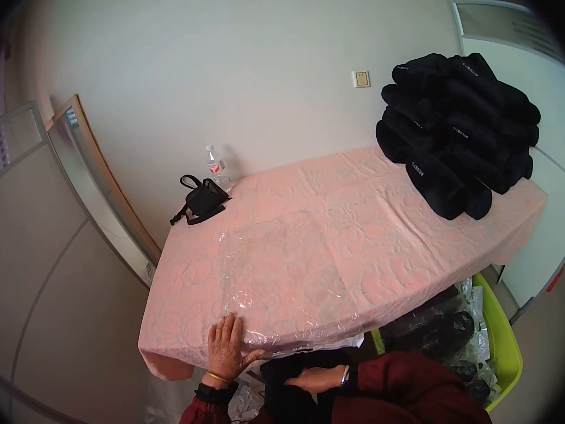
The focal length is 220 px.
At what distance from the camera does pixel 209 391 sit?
0.29 metres

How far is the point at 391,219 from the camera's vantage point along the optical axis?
1.959 ft

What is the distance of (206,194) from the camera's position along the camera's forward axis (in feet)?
2.96

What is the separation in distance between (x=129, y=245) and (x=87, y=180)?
0.68 metres

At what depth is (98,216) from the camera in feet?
3.38

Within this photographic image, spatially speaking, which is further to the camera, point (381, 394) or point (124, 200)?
point (124, 200)

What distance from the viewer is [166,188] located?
1550 millimetres

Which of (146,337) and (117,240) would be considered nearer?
(146,337)

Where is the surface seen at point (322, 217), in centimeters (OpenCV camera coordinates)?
(12.7, 1.8, 67.5)

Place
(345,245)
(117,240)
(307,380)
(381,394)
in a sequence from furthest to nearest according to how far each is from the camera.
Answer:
(117,240) > (345,245) > (307,380) > (381,394)

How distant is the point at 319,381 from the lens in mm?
369

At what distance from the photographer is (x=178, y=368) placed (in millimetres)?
489

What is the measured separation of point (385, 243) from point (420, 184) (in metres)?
0.28

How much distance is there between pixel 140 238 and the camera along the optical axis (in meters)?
1.06

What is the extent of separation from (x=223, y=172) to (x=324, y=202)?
460mm

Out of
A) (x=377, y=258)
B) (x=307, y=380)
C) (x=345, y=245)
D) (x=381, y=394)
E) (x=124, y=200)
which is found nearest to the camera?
(x=381, y=394)

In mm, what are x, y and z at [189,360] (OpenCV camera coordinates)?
(-256, 413, 461)

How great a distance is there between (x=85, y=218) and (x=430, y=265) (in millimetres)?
1415

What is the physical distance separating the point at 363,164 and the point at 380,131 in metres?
0.22

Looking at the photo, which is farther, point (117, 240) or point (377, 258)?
point (117, 240)

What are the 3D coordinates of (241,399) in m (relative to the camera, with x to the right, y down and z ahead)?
(-0.189, 0.919, 0.756)

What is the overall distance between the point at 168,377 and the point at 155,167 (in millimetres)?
1520

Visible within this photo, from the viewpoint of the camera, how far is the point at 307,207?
0.73m
